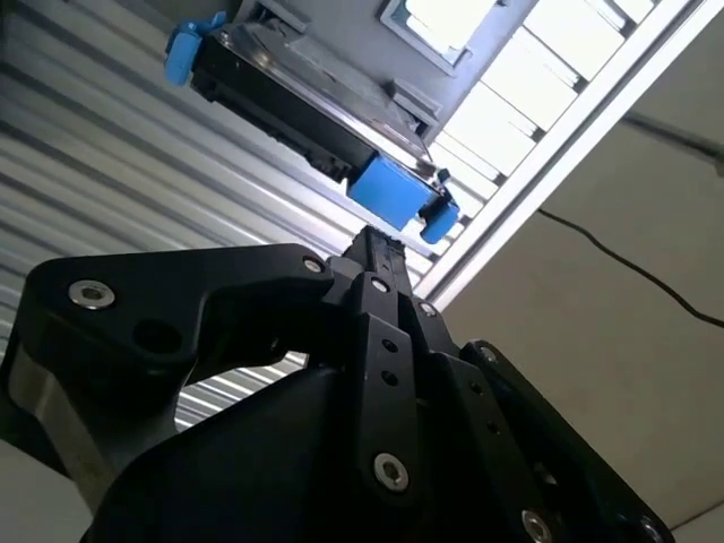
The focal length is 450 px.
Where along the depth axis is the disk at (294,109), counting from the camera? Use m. 0.156 m, roughly.
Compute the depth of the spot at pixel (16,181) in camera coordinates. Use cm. Close to 32.5 cm.
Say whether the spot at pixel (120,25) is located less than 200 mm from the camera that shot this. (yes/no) No
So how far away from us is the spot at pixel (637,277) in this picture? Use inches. Estimated at 52.0 in.
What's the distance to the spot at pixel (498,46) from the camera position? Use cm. Maybe 27.8 cm.
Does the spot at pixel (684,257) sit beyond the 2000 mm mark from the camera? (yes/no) No
